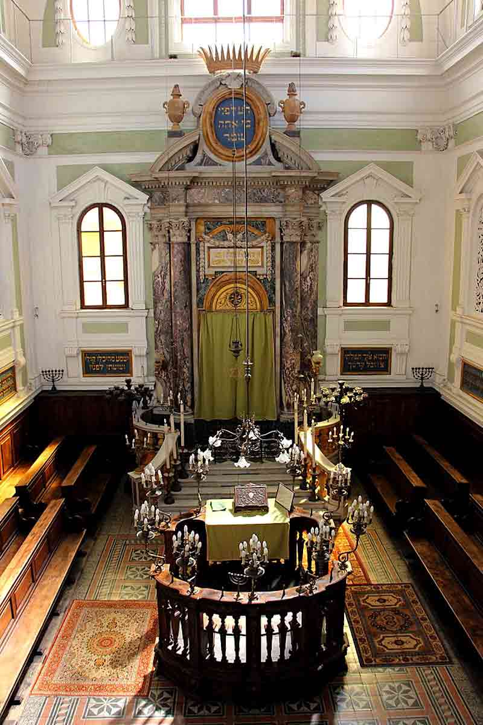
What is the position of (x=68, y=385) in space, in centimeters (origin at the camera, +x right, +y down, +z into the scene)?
(-350, 47, 1474)

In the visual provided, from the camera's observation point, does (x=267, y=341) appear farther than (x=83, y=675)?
Yes

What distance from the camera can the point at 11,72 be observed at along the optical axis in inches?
504

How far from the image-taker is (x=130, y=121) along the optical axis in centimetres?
1390

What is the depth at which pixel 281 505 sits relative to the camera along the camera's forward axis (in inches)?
406

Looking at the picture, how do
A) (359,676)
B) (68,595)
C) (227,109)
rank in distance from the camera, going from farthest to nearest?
1. (227,109)
2. (68,595)
3. (359,676)

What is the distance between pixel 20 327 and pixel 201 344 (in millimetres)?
3443

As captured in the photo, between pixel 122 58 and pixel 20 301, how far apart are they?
499 centimetres

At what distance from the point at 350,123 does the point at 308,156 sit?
4.28 feet

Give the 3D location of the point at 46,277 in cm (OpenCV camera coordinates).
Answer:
(-384, -169, 1438)

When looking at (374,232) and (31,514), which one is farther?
(374,232)

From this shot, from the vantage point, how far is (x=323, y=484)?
1223 centimetres

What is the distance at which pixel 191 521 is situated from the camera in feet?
32.7

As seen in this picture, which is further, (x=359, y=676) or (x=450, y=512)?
(x=450, y=512)

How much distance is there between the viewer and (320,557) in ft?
26.6

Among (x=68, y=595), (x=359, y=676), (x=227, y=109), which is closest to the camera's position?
(x=359, y=676)

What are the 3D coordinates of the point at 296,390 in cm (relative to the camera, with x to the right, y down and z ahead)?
(105, 53, 1381)

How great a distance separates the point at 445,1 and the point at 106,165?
23.2 feet

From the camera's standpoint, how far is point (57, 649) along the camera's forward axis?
8.85 metres

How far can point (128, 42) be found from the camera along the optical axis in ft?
45.2

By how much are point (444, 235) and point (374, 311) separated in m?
1.99

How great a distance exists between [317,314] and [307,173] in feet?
9.07

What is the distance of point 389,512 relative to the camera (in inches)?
471
